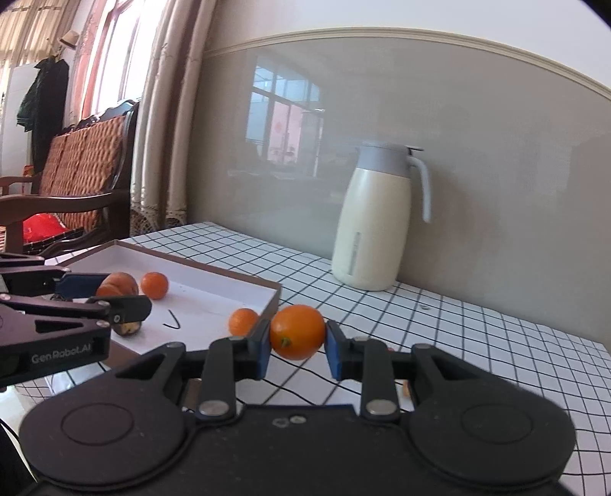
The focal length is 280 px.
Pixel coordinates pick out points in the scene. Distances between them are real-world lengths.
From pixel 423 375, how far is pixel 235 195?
0.750m

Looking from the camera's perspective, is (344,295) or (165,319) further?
(344,295)

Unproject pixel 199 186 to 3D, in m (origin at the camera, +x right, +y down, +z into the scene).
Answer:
(-0.305, -0.226, 0.823)

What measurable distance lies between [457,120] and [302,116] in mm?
351

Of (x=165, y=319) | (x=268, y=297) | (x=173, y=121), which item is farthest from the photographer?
(x=173, y=121)

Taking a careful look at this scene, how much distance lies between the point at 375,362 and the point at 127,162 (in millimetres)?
999

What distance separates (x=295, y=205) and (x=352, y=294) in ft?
0.938

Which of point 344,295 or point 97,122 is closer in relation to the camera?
point 344,295

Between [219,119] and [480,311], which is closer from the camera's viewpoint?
[480,311]

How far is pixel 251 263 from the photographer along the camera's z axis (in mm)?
566

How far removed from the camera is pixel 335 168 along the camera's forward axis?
0.607m

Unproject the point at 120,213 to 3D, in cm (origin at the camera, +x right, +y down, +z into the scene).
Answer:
(-60.0, -15.5, 81.4)

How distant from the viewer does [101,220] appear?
812 millimetres

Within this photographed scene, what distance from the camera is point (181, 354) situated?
0.270ft

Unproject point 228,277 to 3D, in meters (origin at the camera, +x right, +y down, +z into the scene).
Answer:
(-0.102, 0.026, 0.403)

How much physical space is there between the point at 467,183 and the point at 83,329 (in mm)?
599

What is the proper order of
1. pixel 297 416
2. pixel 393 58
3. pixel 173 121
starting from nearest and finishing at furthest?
pixel 297 416
pixel 393 58
pixel 173 121

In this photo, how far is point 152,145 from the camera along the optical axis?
0.697m

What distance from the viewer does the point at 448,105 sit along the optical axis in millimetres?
454

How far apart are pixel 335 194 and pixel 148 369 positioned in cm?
58.9

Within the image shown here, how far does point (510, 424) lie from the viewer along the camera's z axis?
0.042m

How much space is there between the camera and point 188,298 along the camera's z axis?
1.293ft

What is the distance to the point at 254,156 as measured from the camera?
0.705 metres
